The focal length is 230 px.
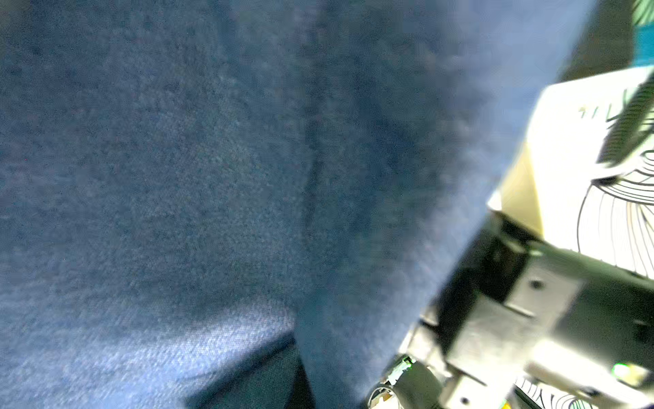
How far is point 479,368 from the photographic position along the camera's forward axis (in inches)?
2.94

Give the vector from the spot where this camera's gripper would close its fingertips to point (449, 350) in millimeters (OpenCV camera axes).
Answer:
(44, -6, -16)

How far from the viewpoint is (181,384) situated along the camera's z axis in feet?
0.310

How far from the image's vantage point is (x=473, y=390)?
0.251 ft

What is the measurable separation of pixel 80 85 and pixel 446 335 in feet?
0.444

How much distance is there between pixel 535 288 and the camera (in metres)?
0.066

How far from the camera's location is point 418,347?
90 millimetres

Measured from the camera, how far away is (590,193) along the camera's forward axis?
0.337 metres

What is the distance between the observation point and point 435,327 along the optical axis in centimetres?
8.8

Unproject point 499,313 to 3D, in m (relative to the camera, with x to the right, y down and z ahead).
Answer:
(0.054, 0.029, 0.069)

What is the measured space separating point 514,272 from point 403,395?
28.7 cm

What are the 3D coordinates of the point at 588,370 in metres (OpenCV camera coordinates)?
(0.098, 0.054, 0.084)

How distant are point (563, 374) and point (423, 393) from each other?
0.195 feet

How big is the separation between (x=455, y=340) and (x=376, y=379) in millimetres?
31

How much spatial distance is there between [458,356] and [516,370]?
0.016 meters

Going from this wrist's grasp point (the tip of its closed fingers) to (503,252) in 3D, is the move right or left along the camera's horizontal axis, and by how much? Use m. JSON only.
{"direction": "right", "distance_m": 0.062}

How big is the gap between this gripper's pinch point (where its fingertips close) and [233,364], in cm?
3.3

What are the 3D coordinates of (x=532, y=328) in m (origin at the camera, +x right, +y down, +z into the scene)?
(0.063, 0.033, 0.068)

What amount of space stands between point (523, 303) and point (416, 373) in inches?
1.57

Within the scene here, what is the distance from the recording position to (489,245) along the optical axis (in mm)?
82

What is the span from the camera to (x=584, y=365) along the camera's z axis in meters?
0.084
